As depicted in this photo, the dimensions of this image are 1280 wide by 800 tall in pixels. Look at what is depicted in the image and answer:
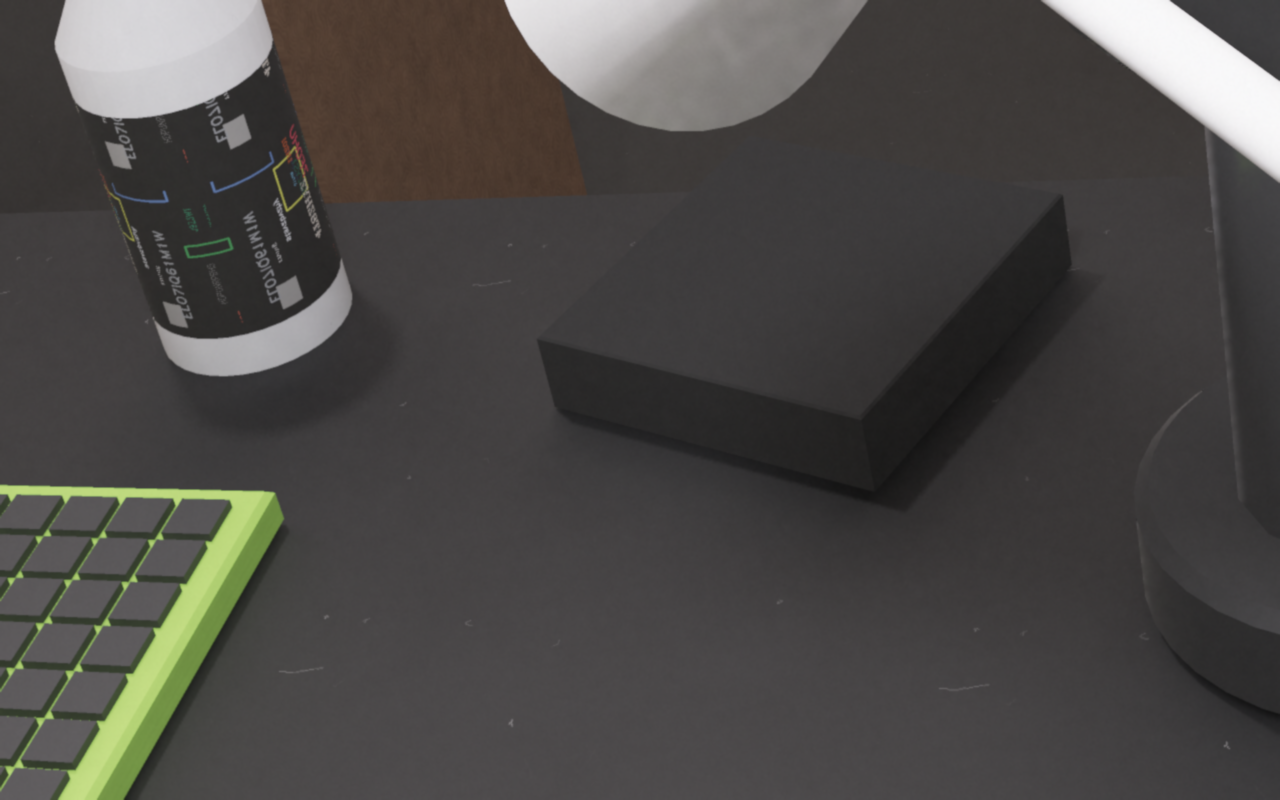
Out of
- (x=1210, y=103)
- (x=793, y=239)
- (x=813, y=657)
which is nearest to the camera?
(x=1210, y=103)

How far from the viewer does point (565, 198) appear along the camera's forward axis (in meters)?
0.960

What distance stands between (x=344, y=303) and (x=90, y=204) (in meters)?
2.127

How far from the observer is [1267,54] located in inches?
22.95

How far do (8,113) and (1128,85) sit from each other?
1287 millimetres

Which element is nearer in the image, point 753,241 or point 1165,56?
point 1165,56

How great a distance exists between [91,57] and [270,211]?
0.076m

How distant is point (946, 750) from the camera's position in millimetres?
706

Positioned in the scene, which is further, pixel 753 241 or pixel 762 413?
pixel 753 241

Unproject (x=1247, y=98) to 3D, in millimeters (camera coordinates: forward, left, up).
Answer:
(412, -90, 45)

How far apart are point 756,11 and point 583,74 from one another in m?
0.052

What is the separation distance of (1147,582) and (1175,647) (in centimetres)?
1.9

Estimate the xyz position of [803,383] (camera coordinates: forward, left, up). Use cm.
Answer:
(79.7, -4.7, 0.5)

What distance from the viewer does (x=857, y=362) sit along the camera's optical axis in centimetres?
80.0

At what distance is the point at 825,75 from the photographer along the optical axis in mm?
2899

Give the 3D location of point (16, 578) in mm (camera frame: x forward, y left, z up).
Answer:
(815, 183, -52)

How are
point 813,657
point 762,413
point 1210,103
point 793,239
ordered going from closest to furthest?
point 1210,103 → point 813,657 → point 762,413 → point 793,239

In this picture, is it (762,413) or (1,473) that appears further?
(1,473)

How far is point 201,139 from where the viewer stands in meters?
0.860

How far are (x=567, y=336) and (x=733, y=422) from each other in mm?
62

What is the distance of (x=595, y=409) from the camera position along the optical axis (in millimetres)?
848

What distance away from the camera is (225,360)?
908 mm

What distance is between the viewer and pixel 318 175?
201.9cm
